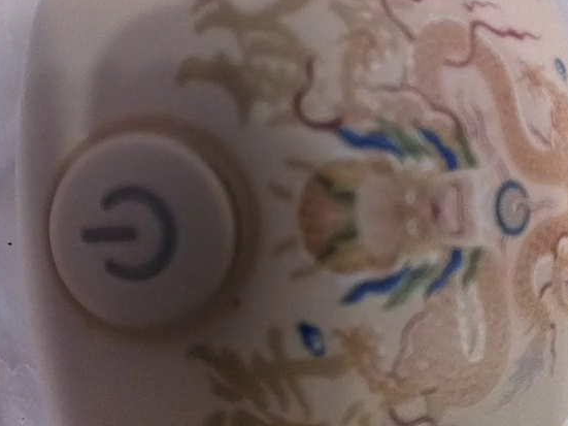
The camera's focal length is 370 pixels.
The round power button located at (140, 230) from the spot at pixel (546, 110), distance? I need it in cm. ~16.2 cm
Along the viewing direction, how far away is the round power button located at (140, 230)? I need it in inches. ~4.2 in
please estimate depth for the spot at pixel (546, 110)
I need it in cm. ~12.0 cm
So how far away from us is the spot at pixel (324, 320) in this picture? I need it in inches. ~4.3 in
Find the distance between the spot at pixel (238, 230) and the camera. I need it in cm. ~11.1 cm
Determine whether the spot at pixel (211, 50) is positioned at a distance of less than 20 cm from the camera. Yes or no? yes
